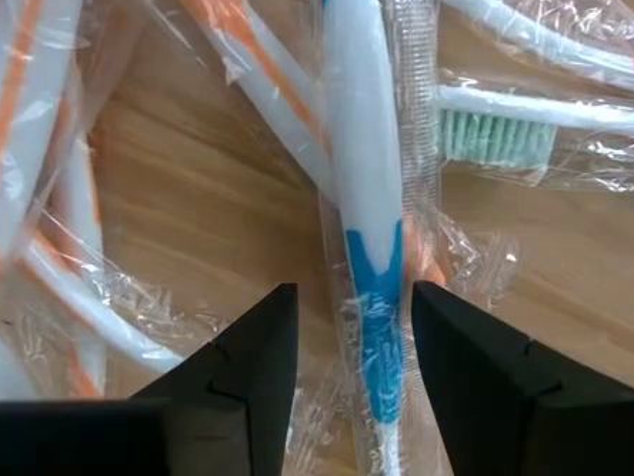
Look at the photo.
Compute the distance from the fingertips to the blue grip at [361, 206]. Measure in inches. Just the number.

0.9

